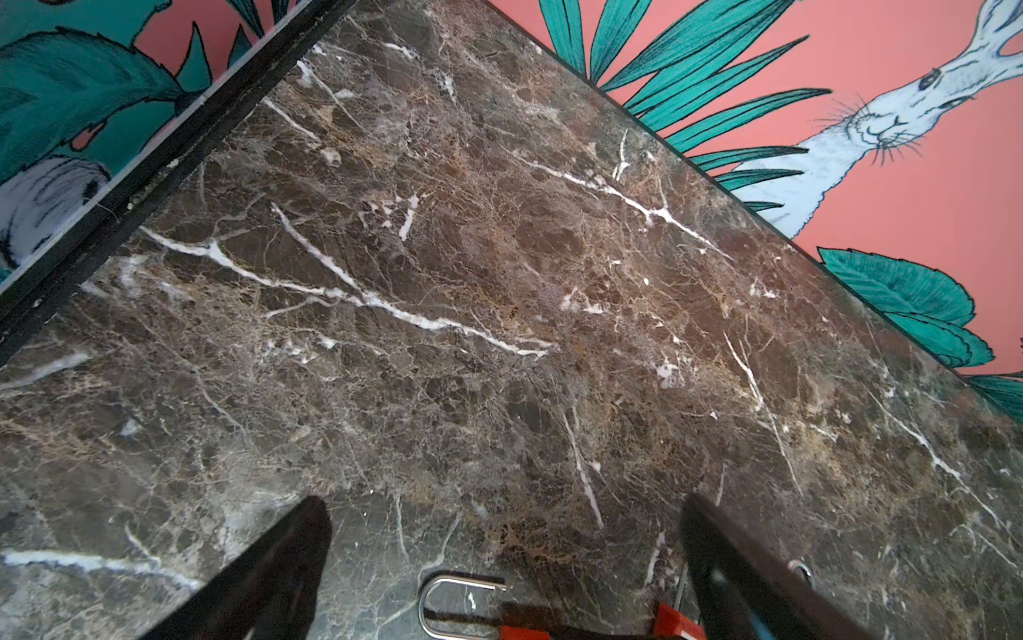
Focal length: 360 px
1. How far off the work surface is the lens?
26.5 cm
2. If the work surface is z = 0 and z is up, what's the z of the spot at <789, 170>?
4.0 cm
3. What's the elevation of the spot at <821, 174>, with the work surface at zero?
5.7 cm
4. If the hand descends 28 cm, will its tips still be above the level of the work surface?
no
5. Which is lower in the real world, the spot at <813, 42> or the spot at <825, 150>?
the spot at <825, 150>
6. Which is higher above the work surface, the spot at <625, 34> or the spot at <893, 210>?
the spot at <893, 210>
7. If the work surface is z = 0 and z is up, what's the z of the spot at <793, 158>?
5.2 cm
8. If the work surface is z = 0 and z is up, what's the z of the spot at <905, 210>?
8.3 cm
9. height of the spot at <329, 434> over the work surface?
0.0 cm
